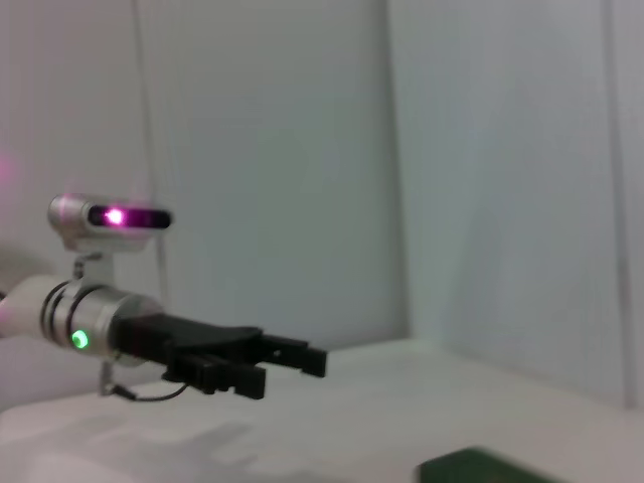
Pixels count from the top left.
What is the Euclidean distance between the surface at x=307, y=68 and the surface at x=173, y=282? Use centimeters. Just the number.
35.3
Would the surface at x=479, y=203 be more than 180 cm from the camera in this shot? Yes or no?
No
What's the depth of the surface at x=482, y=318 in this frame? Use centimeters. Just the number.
81.4
